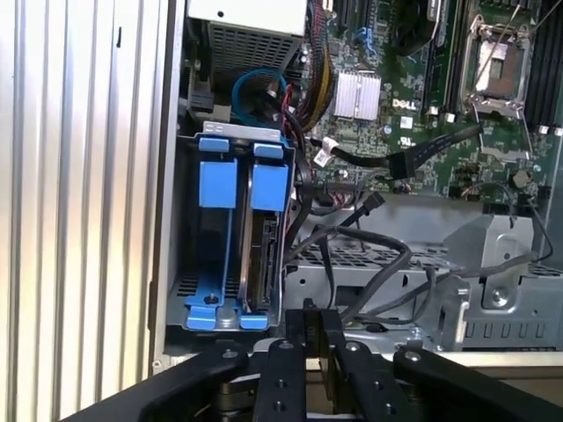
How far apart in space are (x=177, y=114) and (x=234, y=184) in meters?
0.048

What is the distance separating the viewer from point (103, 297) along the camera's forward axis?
0.344 m

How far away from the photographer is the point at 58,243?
12.99 inches

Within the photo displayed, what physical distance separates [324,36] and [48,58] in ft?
0.815

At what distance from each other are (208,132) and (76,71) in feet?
0.690

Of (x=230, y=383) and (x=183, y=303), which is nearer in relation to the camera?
(x=230, y=383)

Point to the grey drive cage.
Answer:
(180, 229)

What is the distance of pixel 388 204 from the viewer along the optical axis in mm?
378

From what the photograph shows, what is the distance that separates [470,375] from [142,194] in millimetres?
315

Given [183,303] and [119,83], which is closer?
[183,303]

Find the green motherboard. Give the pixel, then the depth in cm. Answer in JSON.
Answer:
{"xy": [421, 105], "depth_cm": 35.5}

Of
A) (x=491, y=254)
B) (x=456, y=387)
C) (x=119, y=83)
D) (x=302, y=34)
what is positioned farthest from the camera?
(x=119, y=83)

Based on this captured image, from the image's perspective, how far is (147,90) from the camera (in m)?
0.331

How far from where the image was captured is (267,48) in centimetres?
20.8

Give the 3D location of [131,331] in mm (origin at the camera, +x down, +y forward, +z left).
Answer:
(120, 353, 154)

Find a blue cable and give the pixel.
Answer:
(259, 72)

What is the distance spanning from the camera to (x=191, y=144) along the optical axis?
201 millimetres

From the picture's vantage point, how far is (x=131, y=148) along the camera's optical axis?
0.334 metres

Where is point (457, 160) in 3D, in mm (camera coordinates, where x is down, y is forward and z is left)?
(-59, 374, -190)

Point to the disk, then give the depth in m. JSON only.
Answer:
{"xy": [265, 260], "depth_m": 0.215}

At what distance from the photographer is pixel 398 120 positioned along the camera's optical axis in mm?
355
